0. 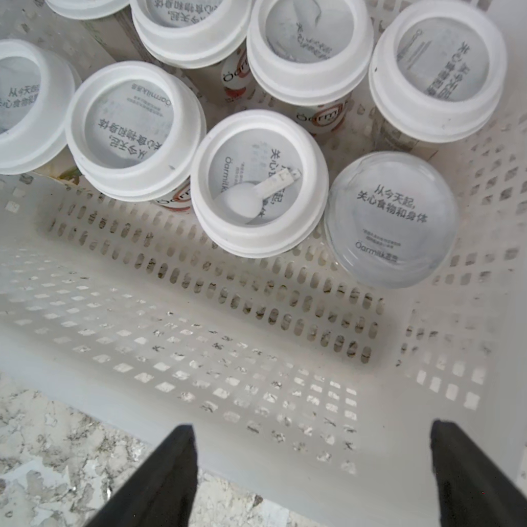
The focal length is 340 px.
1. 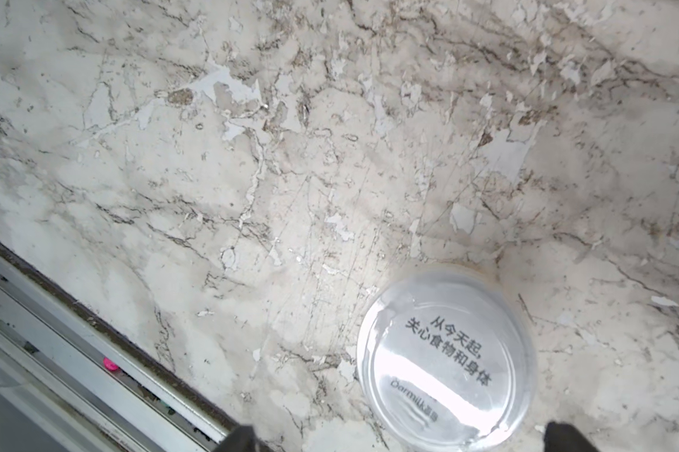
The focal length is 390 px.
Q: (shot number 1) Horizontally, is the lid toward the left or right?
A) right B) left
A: A
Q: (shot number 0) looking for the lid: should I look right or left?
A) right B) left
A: A
